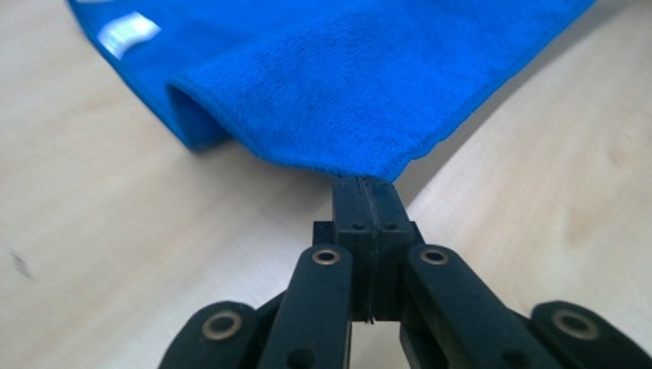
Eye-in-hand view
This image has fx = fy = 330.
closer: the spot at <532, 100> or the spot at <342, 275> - the spot at <342, 275>
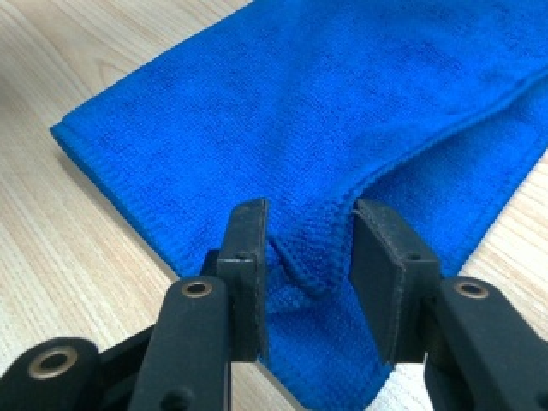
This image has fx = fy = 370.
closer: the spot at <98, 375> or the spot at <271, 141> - the spot at <98, 375>
